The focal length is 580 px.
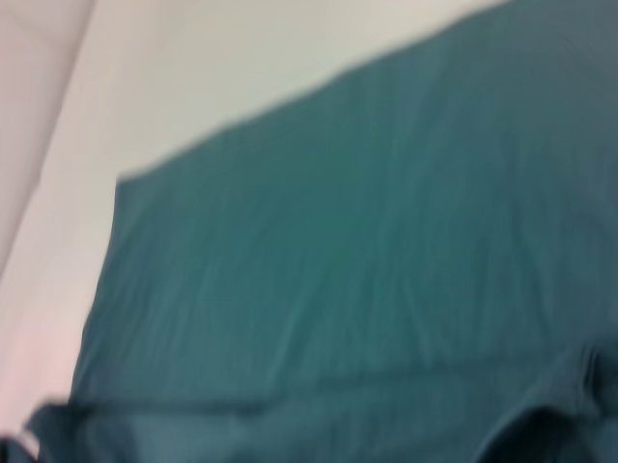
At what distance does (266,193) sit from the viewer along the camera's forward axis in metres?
0.48

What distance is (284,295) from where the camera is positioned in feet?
1.38

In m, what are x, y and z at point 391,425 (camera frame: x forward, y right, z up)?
(0.323, 0.042, -0.105)

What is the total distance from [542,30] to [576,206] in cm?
11.9

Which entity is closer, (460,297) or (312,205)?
(460,297)

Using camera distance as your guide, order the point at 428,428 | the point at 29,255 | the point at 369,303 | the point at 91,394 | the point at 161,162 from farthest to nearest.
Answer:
the point at 29,255 → the point at 161,162 → the point at 91,394 → the point at 369,303 → the point at 428,428

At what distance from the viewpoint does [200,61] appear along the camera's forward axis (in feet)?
2.12

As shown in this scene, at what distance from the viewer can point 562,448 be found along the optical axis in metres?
0.26

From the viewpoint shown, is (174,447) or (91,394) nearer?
(174,447)

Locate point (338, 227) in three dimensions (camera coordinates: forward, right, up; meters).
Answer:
(0.407, 0.016, 0.005)

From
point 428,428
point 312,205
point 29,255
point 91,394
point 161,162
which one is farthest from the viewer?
point 29,255

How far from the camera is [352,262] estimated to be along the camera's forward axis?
0.39 m

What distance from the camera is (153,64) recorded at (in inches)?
29.01

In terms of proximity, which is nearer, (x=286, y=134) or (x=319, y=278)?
(x=319, y=278)

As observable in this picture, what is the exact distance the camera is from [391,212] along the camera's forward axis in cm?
37.7

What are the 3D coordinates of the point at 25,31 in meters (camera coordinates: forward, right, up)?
(0.913, -0.448, 0.314)

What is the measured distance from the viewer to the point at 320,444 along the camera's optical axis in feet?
1.16

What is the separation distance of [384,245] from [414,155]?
0.06 m

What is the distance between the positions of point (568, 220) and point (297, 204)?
208 mm

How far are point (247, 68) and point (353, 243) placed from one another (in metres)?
0.26

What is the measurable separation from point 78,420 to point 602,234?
1.574 feet

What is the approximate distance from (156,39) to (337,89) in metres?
0.39

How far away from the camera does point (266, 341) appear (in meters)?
0.42
